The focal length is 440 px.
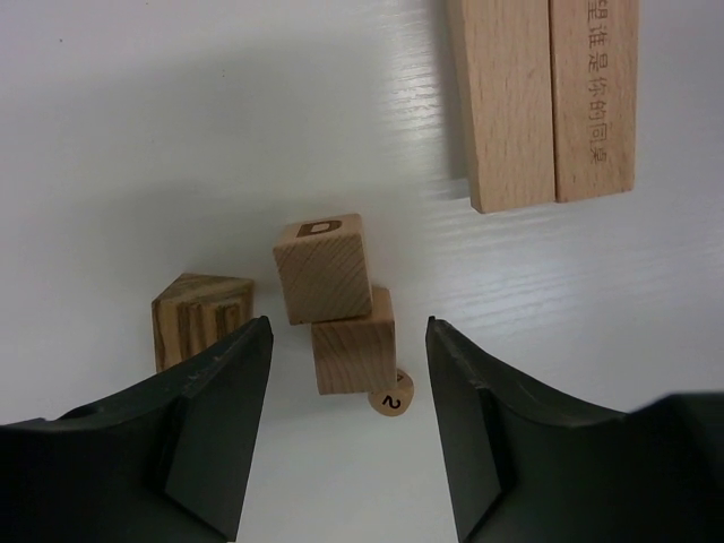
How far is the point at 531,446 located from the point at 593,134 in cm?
11.4

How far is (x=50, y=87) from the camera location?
0.154 meters

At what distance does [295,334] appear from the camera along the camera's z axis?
0.188 m

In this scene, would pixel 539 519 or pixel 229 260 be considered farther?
pixel 229 260

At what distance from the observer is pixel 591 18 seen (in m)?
0.125

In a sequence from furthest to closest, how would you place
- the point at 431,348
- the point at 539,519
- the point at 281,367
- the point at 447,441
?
1. the point at 281,367
2. the point at 431,348
3. the point at 447,441
4. the point at 539,519

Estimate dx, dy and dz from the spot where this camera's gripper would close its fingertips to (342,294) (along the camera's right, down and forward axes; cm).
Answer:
(-0.2, -1.1, 0.3)

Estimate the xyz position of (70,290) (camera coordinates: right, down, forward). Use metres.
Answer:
(-0.121, 0.007, 0.180)

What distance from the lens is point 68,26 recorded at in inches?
5.84

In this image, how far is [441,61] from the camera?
0.504ft

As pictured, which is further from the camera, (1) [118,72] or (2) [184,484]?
(1) [118,72]

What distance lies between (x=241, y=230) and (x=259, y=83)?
54 mm

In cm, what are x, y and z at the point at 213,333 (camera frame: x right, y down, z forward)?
(-5.4, 2.2, 15.6)

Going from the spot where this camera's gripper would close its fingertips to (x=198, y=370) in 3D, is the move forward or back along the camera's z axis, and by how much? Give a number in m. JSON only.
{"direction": "back", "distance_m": 0.052}

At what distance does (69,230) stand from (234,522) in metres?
0.131

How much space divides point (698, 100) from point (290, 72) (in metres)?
0.147

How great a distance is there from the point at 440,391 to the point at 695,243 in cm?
13.3

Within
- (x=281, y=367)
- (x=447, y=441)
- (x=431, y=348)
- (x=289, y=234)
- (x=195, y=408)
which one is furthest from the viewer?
(x=281, y=367)

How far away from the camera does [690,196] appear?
0.558ft

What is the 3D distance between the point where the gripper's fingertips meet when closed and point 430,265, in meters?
0.049

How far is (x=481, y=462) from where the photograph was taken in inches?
3.15

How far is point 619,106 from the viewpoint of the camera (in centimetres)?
13.3

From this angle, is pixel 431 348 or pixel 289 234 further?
pixel 289 234

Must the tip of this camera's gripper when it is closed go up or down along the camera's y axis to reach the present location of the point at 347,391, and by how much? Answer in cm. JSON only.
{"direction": "down", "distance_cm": 2.6}

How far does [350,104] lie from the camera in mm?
158

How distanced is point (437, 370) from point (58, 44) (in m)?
0.166

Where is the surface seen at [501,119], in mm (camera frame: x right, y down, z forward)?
(41, -46, 134)
